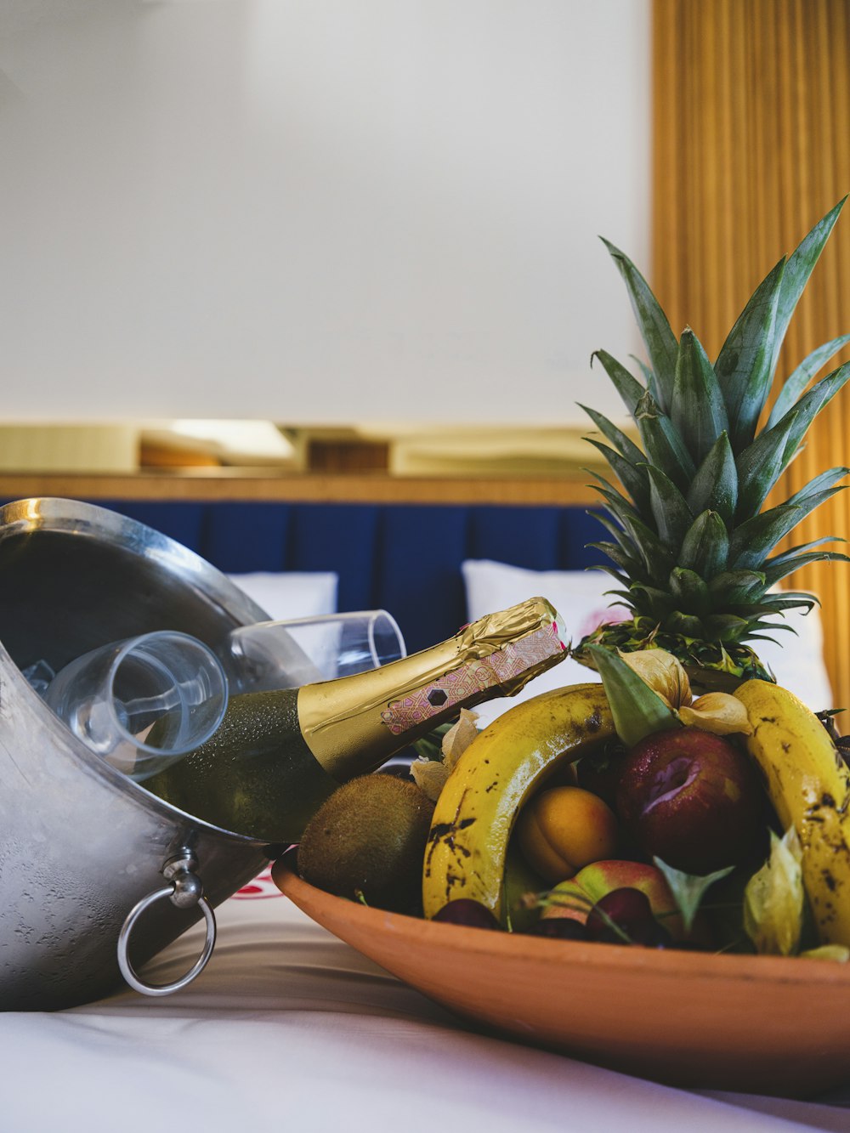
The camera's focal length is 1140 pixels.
A string stretched from the red apple @ (690, 800) to the banana @ (505, 791) would measure 3 inches.
The distance from the camera to the champagne bottle is 24 inches.
Out of the white pillow @ (597, 608) and the wine glass @ (143, 700), the one further from the camera is the white pillow.
